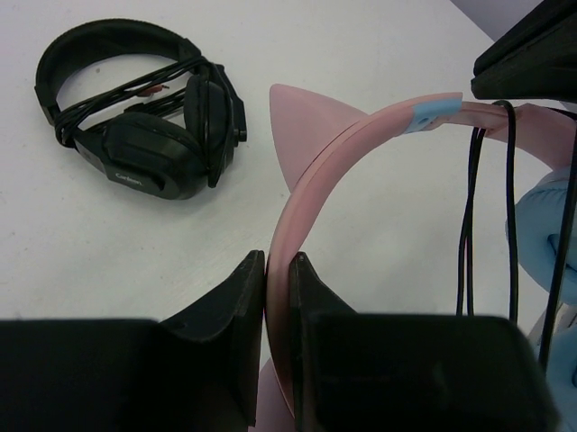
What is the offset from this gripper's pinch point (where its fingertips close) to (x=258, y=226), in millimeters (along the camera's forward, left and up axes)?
(186, 25, 11)

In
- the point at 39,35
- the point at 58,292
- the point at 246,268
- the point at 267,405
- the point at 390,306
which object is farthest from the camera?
the point at 39,35

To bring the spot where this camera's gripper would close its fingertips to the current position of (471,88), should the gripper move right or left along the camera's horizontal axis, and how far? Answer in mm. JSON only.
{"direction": "right", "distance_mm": 83}

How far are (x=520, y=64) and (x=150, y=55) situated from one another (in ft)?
1.210

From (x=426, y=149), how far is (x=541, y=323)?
223 millimetres

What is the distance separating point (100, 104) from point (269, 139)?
0.161m

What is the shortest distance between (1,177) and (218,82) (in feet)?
0.670

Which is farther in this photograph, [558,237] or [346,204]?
[346,204]

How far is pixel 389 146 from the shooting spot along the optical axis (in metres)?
0.413

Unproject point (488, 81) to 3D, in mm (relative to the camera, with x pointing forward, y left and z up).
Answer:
(138, -78, 55)

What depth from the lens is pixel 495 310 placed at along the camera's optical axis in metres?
0.361

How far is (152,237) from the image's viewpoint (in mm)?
308

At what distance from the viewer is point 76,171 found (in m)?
0.315

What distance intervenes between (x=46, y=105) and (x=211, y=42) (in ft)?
0.654

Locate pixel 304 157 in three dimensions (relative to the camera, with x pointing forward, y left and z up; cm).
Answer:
(14.8, -0.6, 2.6)

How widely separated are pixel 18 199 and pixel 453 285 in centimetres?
41.2

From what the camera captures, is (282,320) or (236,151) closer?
(282,320)

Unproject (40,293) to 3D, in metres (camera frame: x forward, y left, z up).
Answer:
(0.271, 0.195, -0.057)

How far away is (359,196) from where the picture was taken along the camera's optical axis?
14.78 inches

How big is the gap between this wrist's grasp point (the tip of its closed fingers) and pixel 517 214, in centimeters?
12.4

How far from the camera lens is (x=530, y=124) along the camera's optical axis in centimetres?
15.2

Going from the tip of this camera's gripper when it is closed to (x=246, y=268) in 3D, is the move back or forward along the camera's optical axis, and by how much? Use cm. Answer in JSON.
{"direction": "back", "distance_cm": 3.0}

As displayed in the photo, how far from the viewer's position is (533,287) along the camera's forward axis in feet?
1.261

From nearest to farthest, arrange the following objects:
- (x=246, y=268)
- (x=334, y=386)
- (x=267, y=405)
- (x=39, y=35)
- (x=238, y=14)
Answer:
(x=334, y=386)
(x=246, y=268)
(x=267, y=405)
(x=39, y=35)
(x=238, y=14)

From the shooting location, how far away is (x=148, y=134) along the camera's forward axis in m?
0.268

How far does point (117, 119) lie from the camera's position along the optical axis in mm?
272

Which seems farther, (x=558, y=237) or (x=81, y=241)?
(x=81, y=241)
